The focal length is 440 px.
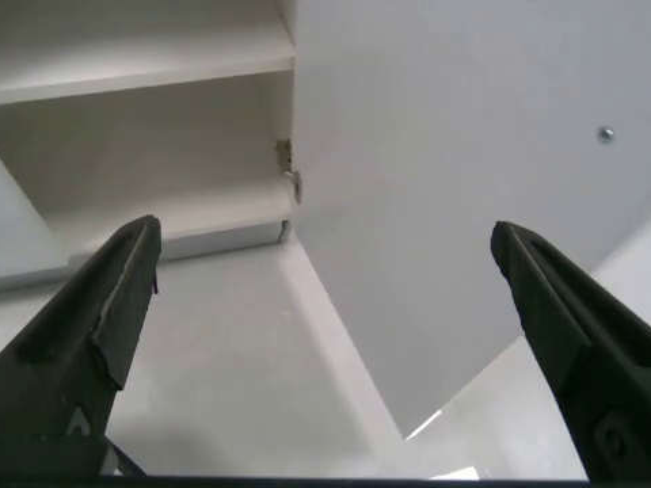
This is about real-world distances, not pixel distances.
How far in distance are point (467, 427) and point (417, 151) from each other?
479 mm

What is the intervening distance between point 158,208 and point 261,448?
0.40m

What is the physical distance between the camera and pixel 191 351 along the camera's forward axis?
2.283 feet

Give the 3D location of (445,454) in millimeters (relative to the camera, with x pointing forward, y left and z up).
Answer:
(653, -170, -302)

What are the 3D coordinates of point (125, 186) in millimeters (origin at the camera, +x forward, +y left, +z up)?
(715, 332, 96)

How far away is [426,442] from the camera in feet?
2.17

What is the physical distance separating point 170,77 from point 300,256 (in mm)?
398

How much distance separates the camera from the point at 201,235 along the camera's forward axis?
765 millimetres

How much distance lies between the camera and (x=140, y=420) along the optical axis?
63.6 cm

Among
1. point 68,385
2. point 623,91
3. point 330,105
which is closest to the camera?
point 68,385

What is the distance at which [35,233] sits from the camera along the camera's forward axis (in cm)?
65.1

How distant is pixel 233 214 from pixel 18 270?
374mm

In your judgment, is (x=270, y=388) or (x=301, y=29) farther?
(x=270, y=388)

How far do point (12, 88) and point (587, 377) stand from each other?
0.56 metres

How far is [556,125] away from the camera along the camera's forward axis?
0.23 meters

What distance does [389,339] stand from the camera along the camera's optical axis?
511mm

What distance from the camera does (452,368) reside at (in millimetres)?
402

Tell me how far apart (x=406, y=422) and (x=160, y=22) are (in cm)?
56.5

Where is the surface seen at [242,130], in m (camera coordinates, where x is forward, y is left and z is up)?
(0.798, 0.153, 0.206)

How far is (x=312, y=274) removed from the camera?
31.00 inches

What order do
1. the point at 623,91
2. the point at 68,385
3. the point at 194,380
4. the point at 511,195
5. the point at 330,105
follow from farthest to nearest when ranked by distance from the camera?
the point at 194,380 > the point at 330,105 > the point at 511,195 > the point at 623,91 > the point at 68,385

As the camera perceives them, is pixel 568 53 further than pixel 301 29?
No

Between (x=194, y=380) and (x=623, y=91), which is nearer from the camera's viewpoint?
(x=623, y=91)
